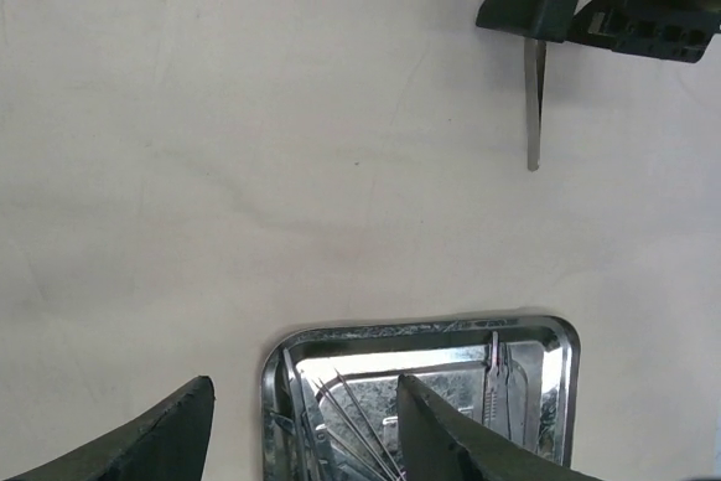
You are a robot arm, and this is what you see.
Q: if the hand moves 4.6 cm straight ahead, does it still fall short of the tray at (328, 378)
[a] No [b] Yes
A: [b] Yes
